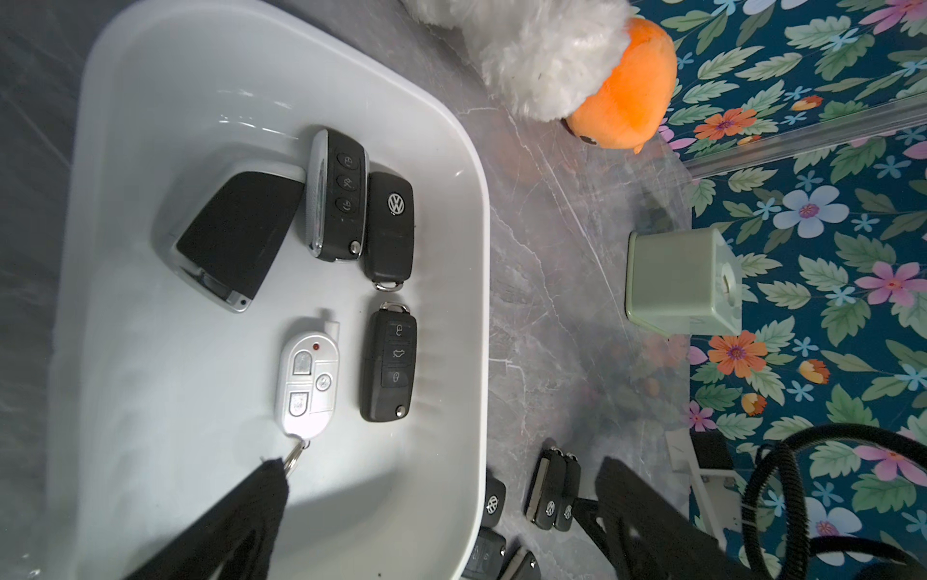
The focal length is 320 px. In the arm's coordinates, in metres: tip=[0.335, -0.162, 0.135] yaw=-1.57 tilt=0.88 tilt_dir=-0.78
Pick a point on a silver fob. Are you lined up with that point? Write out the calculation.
Silver fob: at (307, 382)
Going straight down, the gripper lands at: (320, 408)
Gap right in the picture ≈ -0.008 m
Gap up in the picture ≈ 0.014 m
Picture right, in the arm's axes = (cos(yaw), sin(yaw)) = (cos(-1.57), sin(-1.57)) = (0.001, -1.000)
Picture up, in the arm's axes = (-sin(yaw), cos(yaw)) = (1.000, 0.001)
Move = gap right × picture right + gap up × picture up = -0.008 × (0.001, -1.000) + 0.014 × (1.000, 0.001) = (0.014, 0.008) m
New position = tip + move = (0.335, -0.162) + (0.014, 0.008) = (0.349, -0.154) m
Length of the move = √(0.014² + 0.008²) = 0.016 m
Lined up (within 0.02 m)? 0.016 < 0.02, so yes
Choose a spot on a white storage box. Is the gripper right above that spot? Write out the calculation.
White storage box: at (251, 75)
Going straight down, the gripper lands at: (320, 408)
Gap right in the picture ≈ -0.046 m
Gap up in the picture ≈ 0.138 m
Picture right, in the arm's axes = (cos(yaw), sin(yaw)) = (cos(-1.57), sin(-1.57)) = (0.001, -1.000)
Picture up, in the arm's axes = (-sin(yaw), cos(yaw)) = (1.000, 0.001)
Move = gap right × picture right + gap up × picture up = -0.046 × (0.001, -1.000) + 0.138 × (1.000, 0.001) = (0.138, 0.046) m
New position = tip + move = (0.335, -0.162) + (0.138, 0.046) = (0.473, -0.116) m
Length of the move = √(0.138² + 0.046²) = 0.145 m
Lined up (within 0.02 m)? 0.145 ≥ 0.02, so no
